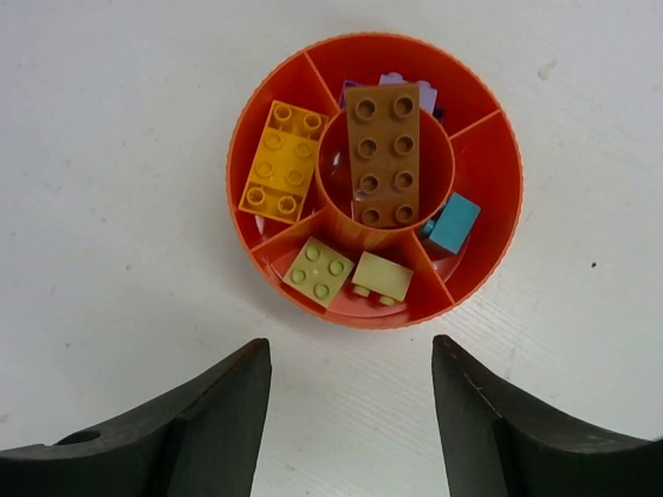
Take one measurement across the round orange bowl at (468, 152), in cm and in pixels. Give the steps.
Actual size: about 14.8 cm
Edge pixels: (227, 180), (521, 180)
Apparent size = 521 - 227 = 294 px
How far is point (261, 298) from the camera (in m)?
0.314
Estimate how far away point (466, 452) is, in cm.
9.9
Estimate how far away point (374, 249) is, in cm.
26.5
